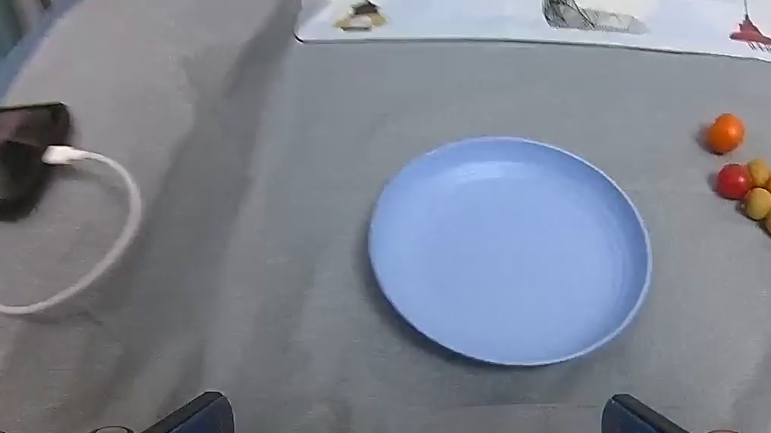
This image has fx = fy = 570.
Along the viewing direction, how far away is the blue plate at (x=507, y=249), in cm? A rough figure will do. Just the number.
41

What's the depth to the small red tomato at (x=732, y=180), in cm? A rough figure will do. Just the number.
43

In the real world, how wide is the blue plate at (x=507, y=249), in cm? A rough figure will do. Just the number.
20

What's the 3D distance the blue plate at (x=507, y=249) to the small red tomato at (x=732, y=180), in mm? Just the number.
213

